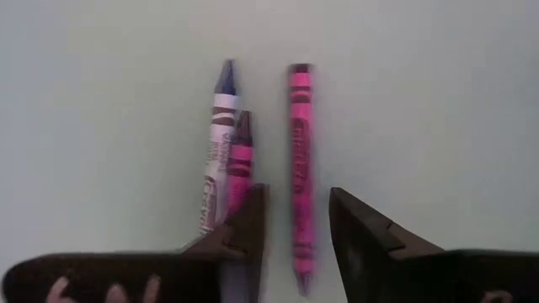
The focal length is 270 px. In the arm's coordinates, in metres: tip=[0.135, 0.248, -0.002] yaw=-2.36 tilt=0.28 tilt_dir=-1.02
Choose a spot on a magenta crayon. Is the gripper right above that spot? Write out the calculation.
Magenta crayon: at (240, 161)
Going straight down, the gripper lands at: (300, 198)
Offset right in the picture ~ -0.023 m
Offset up in the picture ~ 0.015 m
Picture right, in the arm's axes = (cos(yaw), sin(yaw)) = (cos(-2.36), sin(-2.36)) = (-0.710, -0.704)
Picture up, in the arm's axes = (-sin(yaw), cos(yaw)) = (0.704, -0.710)
Move = offset right * picture right + offset up * picture up = -0.023 * (-0.710, -0.704) + 0.015 * (0.704, -0.710) = (0.027, 0.006) m
New position = tip + move = (0.135, 0.248) + (0.027, 0.006) = (0.162, 0.254) m
Distance to move = sqrt(0.027**2 + 0.006**2) = 0.028 m
Lined up (within 0.02 m)? 0.028 >= 0.02, so no
